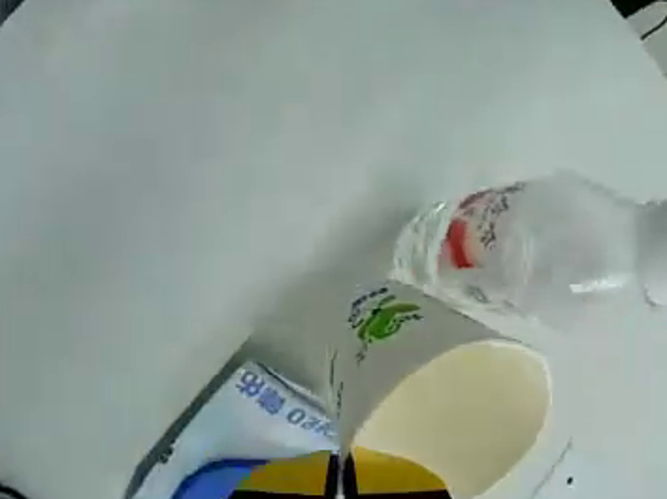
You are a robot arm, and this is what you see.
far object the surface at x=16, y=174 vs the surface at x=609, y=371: surface at x=609, y=371
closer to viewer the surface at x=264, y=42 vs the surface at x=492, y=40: surface at x=264, y=42
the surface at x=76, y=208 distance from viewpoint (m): 0.19
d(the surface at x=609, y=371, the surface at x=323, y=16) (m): 0.38
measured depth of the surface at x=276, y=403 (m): 0.20
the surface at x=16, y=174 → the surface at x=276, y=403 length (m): 0.21
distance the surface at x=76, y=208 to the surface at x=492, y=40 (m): 0.31
